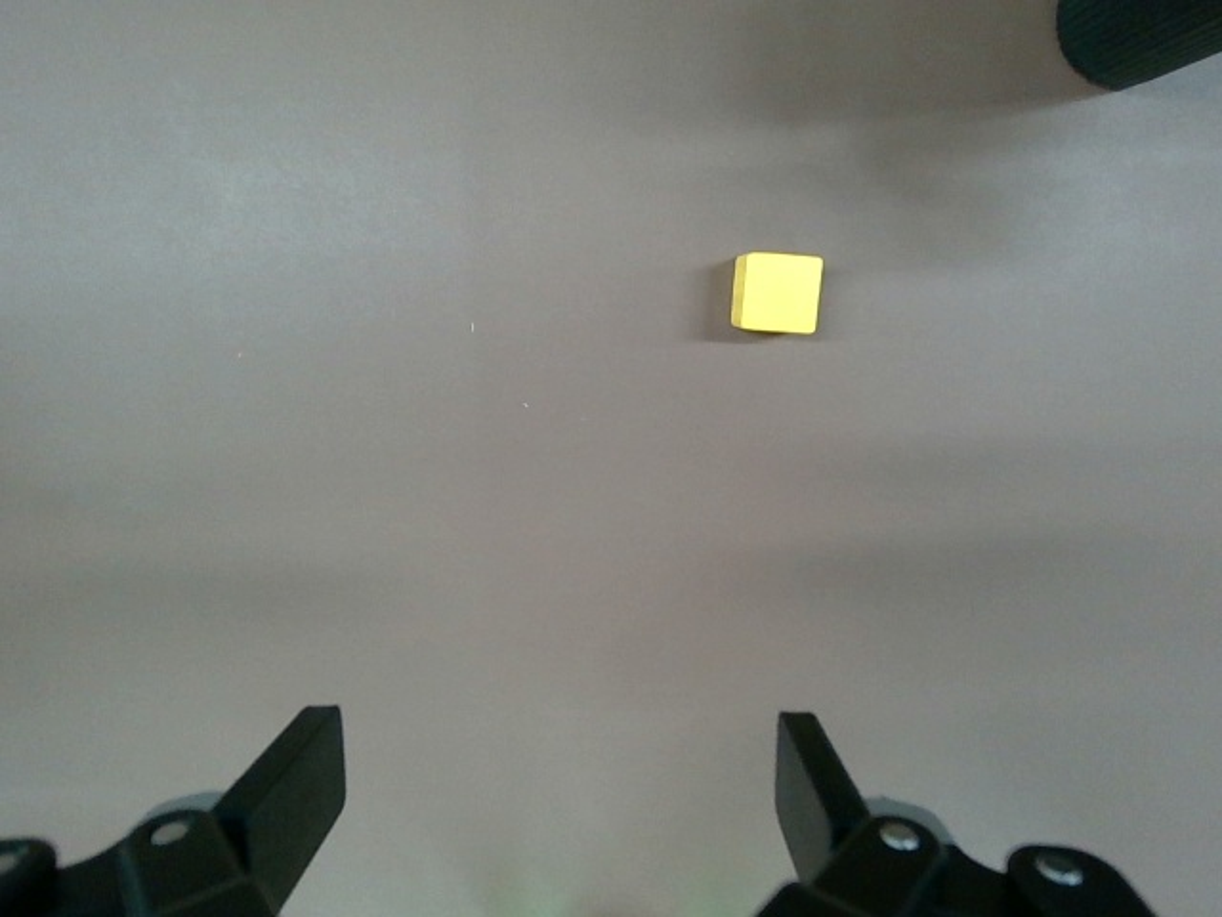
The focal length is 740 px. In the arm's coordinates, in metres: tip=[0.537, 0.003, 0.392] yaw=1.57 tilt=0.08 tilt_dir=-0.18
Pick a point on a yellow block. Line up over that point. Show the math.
Yellow block: at (774, 285)
Where the gripper would land: (603, 439)
Gap right in the picture ≈ 0.114 m
Gap up in the picture ≈ 0.108 m
Picture right, in the arm's axes = (cos(yaw), sin(yaw)) = (cos(1.57), sin(1.57)) = (0.001, 1.000)
Picture up, in the arm's axes = (-sin(yaw), cos(yaw)) = (-1.000, 0.001)
Move = gap right × picture right + gap up × picture up = 0.114 × (0.001, 1.000) + 0.108 × (-1.000, 0.001) = (-0.108, 0.114) m
New position = tip + move = (0.537, 0.003) + (-0.108, 0.114) = (0.429, 0.117) m
Distance to move = √((-0.108)² + 0.114²) = 0.157 m
Lined up before the move (within 0.02 m)? 0.157 ≥ 0.02, so no
